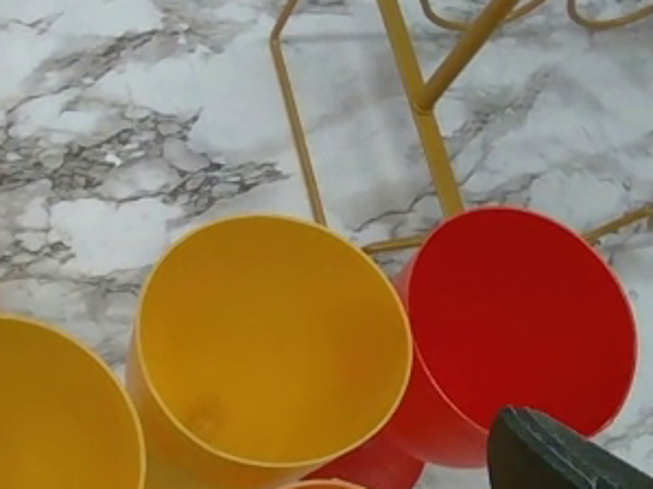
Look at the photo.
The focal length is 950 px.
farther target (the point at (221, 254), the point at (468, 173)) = The point at (468, 173).
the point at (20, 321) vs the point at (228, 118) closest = The point at (20, 321).
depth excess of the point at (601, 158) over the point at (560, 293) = 23.8 centimetres.
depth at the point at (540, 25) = 61.3 centimetres.
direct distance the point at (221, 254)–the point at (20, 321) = 7.2 centimetres.
